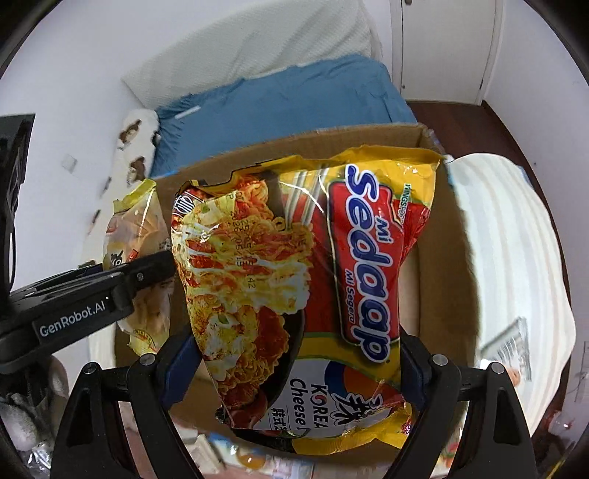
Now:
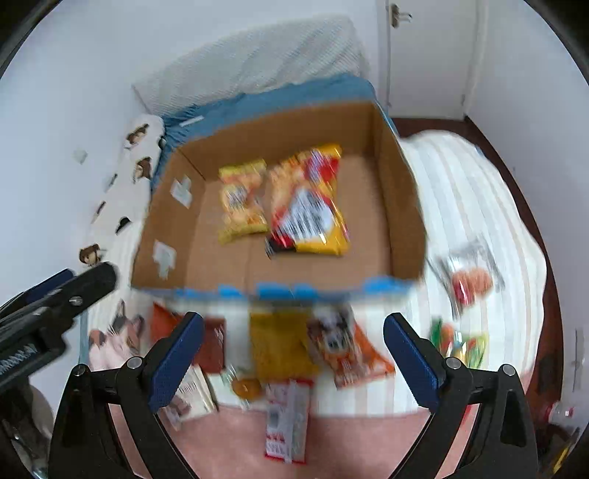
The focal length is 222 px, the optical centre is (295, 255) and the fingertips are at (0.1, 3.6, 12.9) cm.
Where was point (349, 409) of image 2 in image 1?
out of view
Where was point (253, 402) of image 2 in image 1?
[258, 469]
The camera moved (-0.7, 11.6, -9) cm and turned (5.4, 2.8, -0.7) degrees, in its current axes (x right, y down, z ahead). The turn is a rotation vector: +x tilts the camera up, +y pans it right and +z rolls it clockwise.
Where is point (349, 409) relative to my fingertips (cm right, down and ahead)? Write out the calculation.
Match in image 1: out of view, so can't triangulate
Depth ≈ 23.4 cm
Right of the camera ≈ 7.1 cm
Down from the camera ≈ 20.2 cm
From the fingertips = (right, down, depth) - fingertips = (7.1, 20.2, 23.4) - (0.1, 3.6, 12.9) = (7.0, 16.6, 10.5) cm
Between the fingers? no
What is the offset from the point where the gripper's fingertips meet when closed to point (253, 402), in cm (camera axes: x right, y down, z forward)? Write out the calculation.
Match in image 1: (258, 469)
Lens distortion: too large to triangulate
Depth ≈ 26.6 cm
Right of the camera ≈ -6.1 cm
Down from the camera ≈ 21.3 cm
From the fingertips = (right, down, depth) - fingertips = (-6.1, 21.3, 26.6) - (0.1, 3.6, 12.9) = (-6.2, 17.7, 13.7) cm
Between the fingers? no
